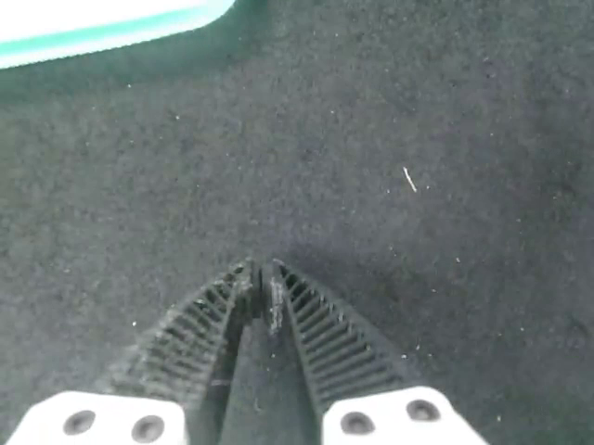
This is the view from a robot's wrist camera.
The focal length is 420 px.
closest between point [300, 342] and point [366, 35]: point [300, 342]
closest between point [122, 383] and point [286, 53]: point [122, 383]
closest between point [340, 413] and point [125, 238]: point [340, 413]
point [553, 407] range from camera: 0.149 m
